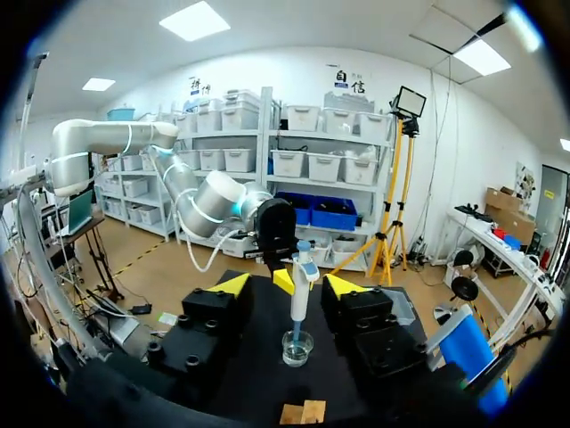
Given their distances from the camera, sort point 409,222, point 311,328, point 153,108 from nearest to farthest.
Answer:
point 311,328 → point 409,222 → point 153,108

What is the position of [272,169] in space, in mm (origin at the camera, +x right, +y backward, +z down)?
(-148, -1749, -360)

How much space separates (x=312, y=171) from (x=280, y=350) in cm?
138.6

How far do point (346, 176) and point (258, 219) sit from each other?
138.0cm

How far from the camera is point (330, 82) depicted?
5.924 feet

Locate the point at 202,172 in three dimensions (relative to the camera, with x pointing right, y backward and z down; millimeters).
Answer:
(-907, -1815, -373)

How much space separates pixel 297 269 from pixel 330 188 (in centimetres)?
202.1

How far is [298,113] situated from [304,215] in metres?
0.905

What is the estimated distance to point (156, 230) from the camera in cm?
220.9

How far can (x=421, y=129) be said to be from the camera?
1.729 metres

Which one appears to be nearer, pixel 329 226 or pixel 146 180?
pixel 329 226

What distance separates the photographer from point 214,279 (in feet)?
5.340

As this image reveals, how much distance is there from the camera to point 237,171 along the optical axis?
180.0 cm

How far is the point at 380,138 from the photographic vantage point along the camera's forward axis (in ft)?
4.697

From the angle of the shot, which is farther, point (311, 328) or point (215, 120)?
point (215, 120)

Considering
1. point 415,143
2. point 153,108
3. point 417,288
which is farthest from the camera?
point 153,108

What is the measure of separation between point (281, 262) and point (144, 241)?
107.24 inches

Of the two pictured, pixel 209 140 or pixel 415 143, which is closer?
pixel 415 143

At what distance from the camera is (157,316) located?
1.042 meters

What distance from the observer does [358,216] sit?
1.751 meters

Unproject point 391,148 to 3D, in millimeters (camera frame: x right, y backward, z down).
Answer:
(886, -1392, -513)

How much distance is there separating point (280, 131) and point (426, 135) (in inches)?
70.32

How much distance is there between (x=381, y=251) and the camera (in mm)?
1905
